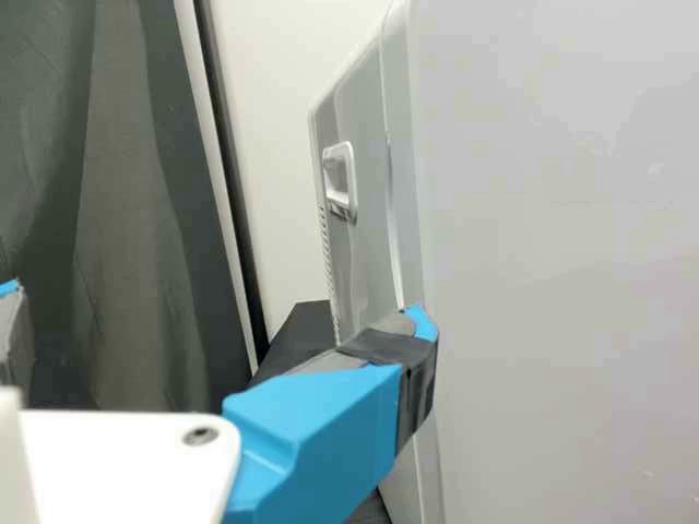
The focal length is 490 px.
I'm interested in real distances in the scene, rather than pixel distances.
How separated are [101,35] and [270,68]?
34.7 centimetres

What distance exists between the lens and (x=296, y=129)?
1.138 metres

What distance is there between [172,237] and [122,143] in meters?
0.200

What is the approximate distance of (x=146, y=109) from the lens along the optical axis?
0.950 m

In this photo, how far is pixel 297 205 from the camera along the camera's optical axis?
118.7cm

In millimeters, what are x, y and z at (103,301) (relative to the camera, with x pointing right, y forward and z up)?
(-469, 949, -74)

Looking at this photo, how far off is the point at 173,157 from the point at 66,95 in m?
0.206

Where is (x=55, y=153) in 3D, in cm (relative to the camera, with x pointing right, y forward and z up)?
(-51.3, 87.1, 19.4)

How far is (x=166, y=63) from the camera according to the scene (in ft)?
3.162

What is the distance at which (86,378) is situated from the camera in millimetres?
954

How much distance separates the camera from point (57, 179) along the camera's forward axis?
878 mm

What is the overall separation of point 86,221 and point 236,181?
0.352m

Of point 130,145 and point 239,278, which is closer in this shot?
point 130,145

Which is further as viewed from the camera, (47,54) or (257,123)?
(257,123)

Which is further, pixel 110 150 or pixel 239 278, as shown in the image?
pixel 239 278

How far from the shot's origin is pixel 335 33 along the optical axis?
107.6 cm

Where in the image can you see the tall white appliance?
(546, 219)

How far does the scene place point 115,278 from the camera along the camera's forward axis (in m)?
0.954
